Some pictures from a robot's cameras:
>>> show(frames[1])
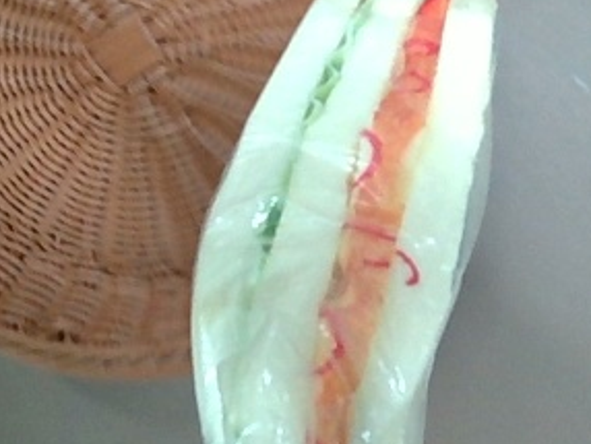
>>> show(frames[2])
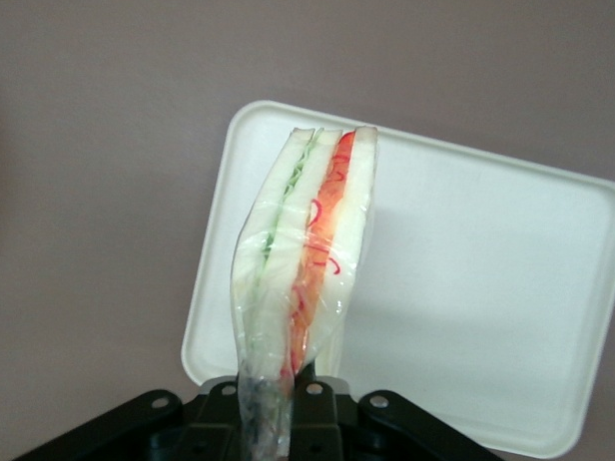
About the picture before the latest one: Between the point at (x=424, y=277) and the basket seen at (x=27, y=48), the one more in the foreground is the point at (x=424, y=277).
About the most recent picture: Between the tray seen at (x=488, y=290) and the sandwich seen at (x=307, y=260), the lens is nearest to the sandwich.
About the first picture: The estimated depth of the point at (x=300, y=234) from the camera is 15.4 cm.
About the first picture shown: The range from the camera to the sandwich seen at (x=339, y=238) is 15.3 cm.
